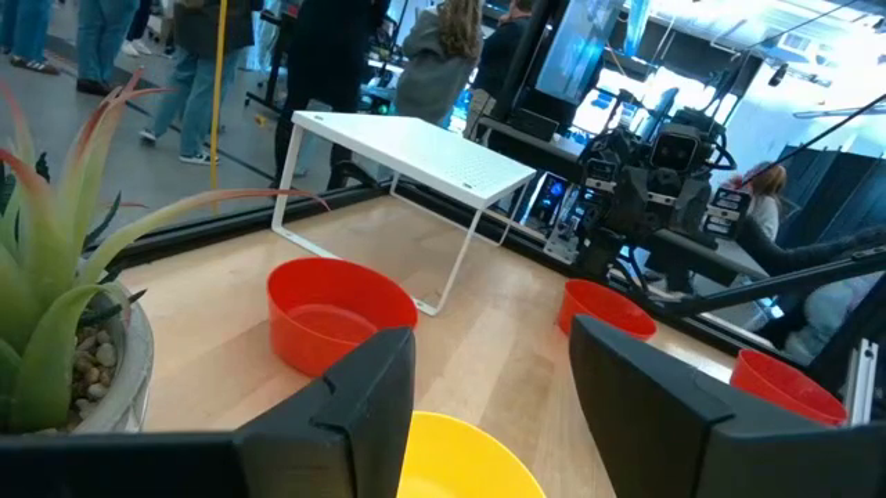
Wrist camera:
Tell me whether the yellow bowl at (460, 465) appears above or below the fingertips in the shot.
below
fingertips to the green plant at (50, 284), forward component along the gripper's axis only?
5.4 cm
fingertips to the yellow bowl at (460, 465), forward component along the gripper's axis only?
11.0 cm
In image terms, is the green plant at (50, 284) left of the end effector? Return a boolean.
true
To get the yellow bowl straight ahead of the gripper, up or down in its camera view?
down
